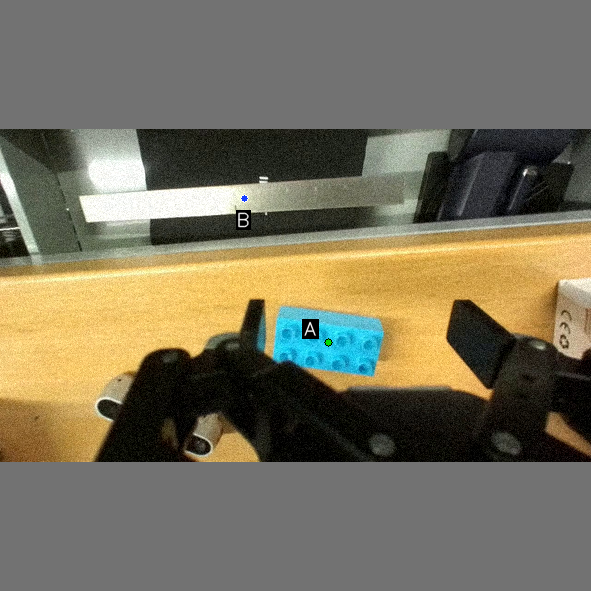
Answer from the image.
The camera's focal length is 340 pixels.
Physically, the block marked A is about 6.5 centimeters in length.
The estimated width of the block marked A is 3.8 centimeters.
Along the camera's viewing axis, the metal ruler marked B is 30.7 centimeters out.
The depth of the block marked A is 20.7 centimeters.
